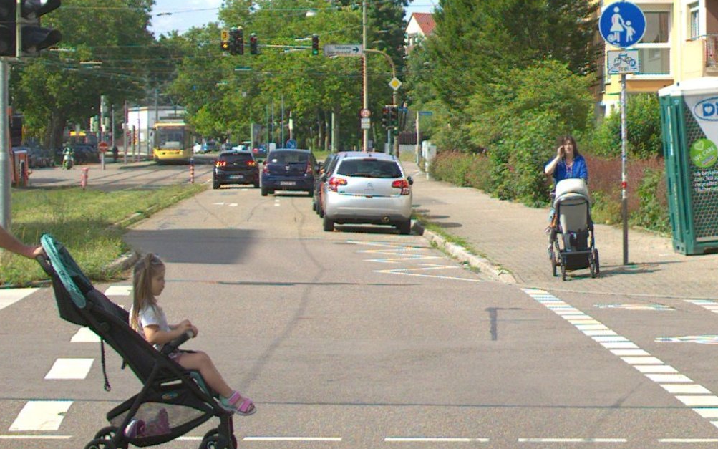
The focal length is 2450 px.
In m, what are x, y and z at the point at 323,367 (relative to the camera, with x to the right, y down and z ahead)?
(-0.24, 0.96, 16.75)

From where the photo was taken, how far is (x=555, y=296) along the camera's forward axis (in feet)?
83.9

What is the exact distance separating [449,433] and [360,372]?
3588mm

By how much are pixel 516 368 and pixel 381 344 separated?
7.46 feet

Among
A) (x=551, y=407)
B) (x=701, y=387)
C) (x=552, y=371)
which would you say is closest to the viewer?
(x=551, y=407)

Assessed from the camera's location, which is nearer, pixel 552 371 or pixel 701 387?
pixel 701 387

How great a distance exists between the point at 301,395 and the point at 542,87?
200ft

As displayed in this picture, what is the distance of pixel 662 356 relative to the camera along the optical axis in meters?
17.7

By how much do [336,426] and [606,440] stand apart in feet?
5.10

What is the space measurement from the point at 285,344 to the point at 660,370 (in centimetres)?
345

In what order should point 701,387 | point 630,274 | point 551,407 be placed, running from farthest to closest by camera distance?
point 630,274, point 701,387, point 551,407

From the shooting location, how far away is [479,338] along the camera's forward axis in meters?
19.8

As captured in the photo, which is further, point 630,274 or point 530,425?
point 630,274

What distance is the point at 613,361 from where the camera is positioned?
56.6 ft

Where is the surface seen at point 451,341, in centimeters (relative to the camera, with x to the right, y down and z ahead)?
(73, 92, 1941)

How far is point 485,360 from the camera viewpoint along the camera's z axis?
57.1 ft

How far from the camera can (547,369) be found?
54.8 ft

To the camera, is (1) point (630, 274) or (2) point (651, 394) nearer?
(2) point (651, 394)

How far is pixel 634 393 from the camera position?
1480cm

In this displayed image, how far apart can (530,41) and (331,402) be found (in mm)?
65847

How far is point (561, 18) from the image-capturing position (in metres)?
79.5

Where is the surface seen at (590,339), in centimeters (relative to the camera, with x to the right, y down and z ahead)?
(184, 91, 1950)

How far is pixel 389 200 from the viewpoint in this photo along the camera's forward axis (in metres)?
46.8
